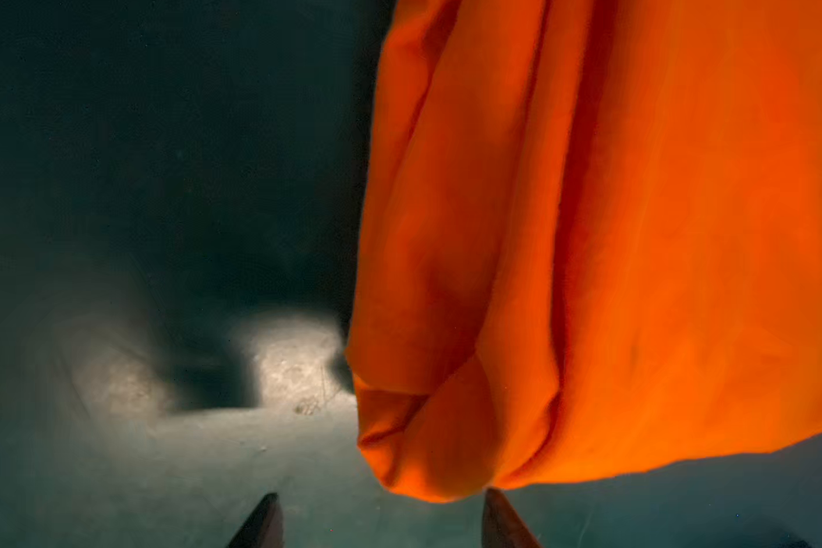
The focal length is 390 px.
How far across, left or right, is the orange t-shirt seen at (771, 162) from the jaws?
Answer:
109 millimeters to the right
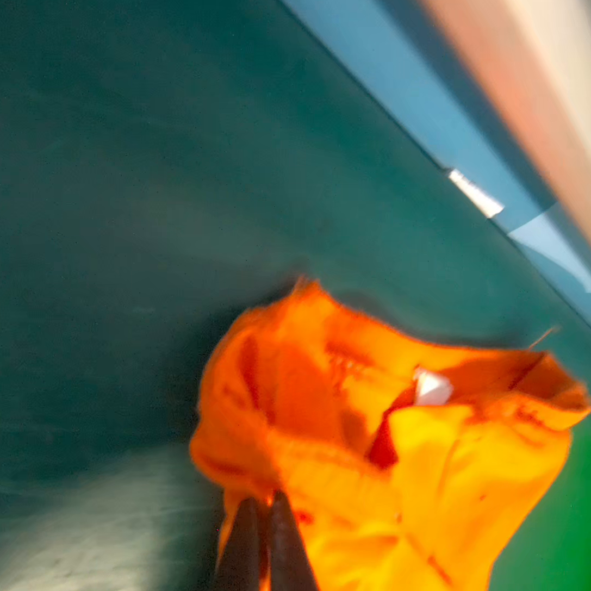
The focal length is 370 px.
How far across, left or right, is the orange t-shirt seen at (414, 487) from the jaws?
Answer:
65 millimeters to the right
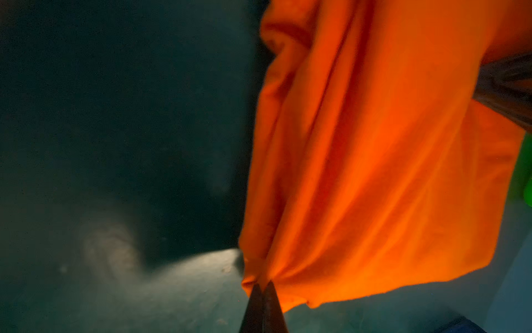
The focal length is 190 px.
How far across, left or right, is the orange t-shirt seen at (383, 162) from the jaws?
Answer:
59 millimeters to the right
